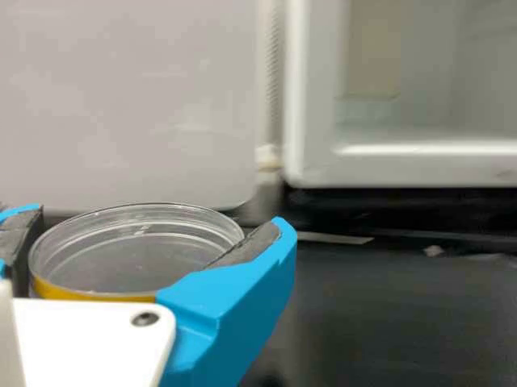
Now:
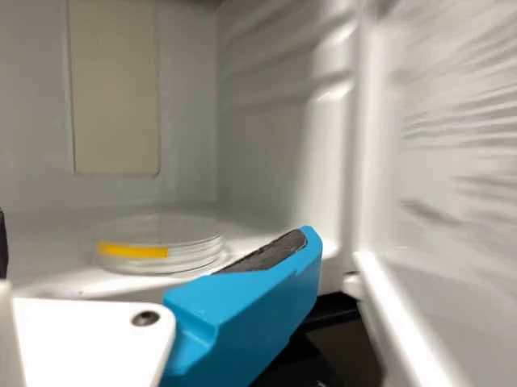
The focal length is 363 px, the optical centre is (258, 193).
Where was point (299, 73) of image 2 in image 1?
out of view
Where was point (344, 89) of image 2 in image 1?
out of view
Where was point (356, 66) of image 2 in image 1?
out of view
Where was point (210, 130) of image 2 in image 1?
[444, 59]
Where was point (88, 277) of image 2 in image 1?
[406, 146]
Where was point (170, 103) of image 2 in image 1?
[414, 36]
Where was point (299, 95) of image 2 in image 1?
out of view
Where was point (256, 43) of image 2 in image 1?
out of view
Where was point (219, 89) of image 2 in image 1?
[457, 22]
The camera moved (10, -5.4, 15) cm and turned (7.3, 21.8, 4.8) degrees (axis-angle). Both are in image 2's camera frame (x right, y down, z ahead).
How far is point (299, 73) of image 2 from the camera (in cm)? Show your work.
Same point in image 1: out of view, so can't triangulate
Depth by eye ≈ 33.1 cm
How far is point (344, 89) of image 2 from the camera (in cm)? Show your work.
Same point in image 1: out of view, so can't triangulate
Depth by eye ≈ 28.4 cm
